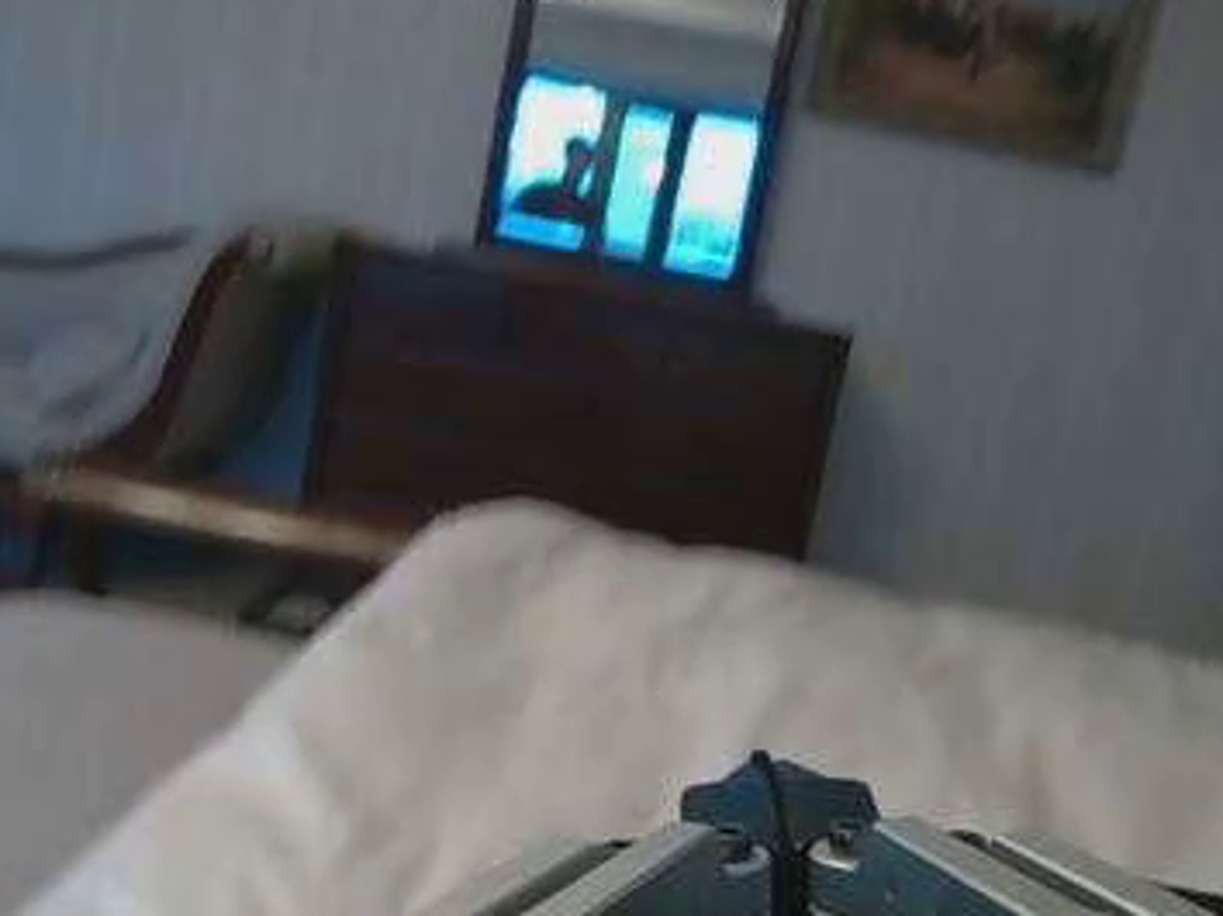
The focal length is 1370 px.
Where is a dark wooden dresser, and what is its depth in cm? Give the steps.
Location: (485, 371)
Endpoints: (322, 373), (830, 427)
Size in pixels = sqrt((830 - 322)**2 + (427 - 373)**2) = 511 px
True size ~ 113.0 cm
Distance = focal length * true size / size in pixels = 1370 * 113.0 / 511 = 303.0 cm
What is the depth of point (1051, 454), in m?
3.557
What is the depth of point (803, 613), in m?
1.339
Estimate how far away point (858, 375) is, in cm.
352.0
